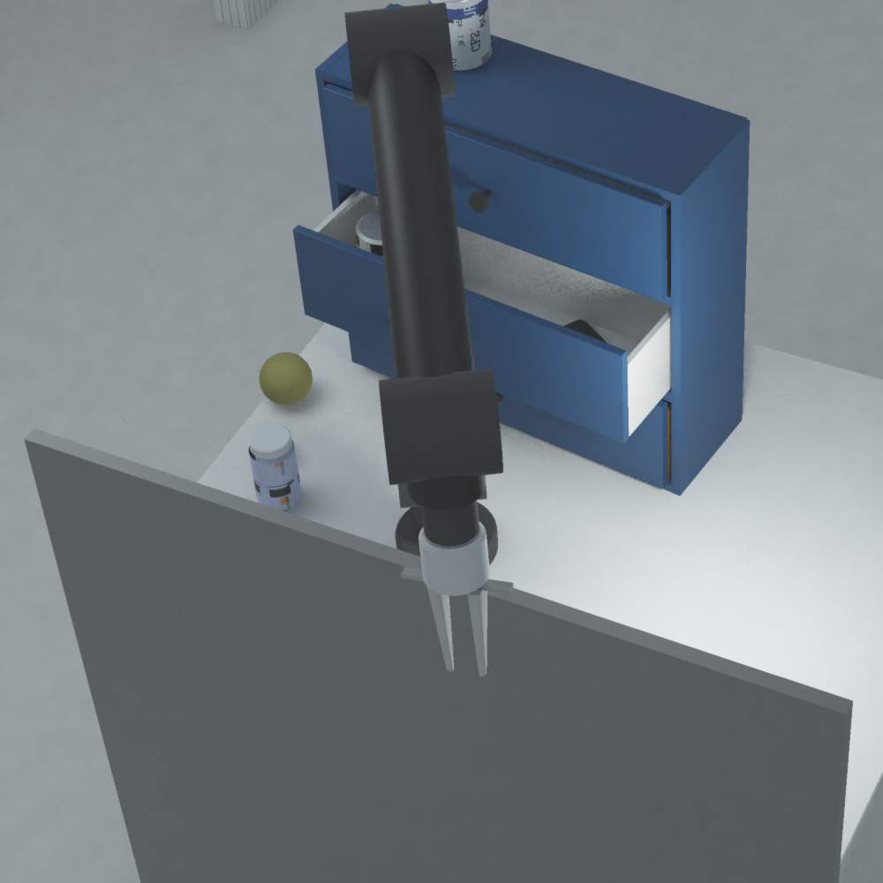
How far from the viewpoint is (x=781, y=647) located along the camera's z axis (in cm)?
293.2

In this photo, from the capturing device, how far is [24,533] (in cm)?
402.4

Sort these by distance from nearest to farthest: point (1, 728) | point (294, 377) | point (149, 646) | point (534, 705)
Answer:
point (534, 705) → point (149, 646) → point (294, 377) → point (1, 728)

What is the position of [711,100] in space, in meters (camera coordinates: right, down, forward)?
(0.538, -0.681, 4.769)

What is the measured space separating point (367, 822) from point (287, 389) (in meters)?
0.616

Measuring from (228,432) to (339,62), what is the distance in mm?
1256

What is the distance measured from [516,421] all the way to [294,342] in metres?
1.185

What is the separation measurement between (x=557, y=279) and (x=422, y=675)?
0.623 m

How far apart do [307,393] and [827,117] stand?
1.787 meters

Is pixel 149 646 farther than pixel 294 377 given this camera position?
No

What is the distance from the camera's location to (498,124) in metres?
2.909

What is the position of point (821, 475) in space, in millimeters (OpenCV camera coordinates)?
(499, 45, 3140)

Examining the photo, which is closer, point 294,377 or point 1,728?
point 294,377

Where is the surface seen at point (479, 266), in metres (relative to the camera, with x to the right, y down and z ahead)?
(0.050, -0.233, 3.178)

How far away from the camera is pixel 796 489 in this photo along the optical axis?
3.124m

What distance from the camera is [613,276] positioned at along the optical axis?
2922mm

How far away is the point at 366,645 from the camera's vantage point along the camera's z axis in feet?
9.046

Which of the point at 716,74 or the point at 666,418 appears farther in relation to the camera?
the point at 716,74

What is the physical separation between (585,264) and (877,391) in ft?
1.770

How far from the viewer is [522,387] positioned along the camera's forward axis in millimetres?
3003

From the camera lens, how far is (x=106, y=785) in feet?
11.891

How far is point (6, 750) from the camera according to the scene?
3.688 meters

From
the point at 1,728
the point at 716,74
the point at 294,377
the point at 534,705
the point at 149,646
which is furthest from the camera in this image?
the point at 716,74
